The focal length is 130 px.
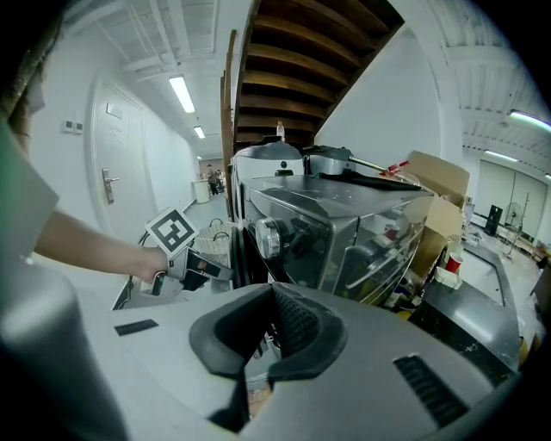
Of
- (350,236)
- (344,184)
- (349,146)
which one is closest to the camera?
(350,236)

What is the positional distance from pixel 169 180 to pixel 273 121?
228.6 cm

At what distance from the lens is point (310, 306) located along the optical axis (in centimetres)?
6.9

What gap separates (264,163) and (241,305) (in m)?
0.889

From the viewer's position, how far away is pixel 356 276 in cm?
14.3

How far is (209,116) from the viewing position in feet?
8.968

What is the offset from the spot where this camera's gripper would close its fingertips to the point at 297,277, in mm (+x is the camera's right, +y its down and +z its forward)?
(36, 20, 44)

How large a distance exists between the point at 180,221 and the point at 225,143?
182.7 cm

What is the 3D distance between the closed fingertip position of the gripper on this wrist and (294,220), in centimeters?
7.0

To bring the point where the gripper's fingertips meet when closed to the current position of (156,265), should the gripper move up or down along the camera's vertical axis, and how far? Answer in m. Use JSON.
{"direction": "down", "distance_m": 0.023}

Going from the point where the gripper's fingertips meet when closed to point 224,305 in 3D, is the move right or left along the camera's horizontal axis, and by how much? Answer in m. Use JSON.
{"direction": "left", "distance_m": 0.023}

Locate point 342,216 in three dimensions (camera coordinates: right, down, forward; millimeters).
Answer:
(60, -2, 107)

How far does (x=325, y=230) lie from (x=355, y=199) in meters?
0.099

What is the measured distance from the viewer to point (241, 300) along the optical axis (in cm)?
7.5

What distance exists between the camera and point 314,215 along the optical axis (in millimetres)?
119

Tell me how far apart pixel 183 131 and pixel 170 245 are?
178.26 inches

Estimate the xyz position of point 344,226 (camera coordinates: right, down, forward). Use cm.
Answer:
(6.0, 0.7, 10.2)

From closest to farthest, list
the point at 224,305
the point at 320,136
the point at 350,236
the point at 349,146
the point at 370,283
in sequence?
1. the point at 224,305
2. the point at 350,236
3. the point at 370,283
4. the point at 349,146
5. the point at 320,136

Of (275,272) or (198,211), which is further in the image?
(198,211)

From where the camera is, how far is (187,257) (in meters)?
0.182

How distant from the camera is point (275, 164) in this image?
2.849 feet

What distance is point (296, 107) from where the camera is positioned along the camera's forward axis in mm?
1308

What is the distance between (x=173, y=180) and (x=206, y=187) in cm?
139.9

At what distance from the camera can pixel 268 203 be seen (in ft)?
0.691

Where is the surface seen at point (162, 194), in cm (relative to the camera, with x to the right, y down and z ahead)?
(-197.0, -42.9, 186.4)

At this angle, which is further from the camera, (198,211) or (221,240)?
(198,211)

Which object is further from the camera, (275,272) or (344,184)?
(344,184)
